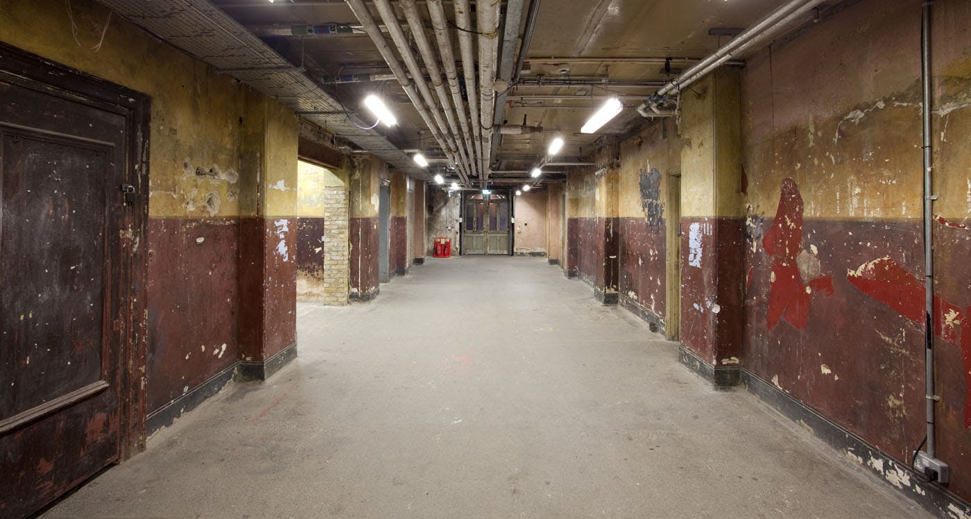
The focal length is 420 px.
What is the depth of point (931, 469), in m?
2.102
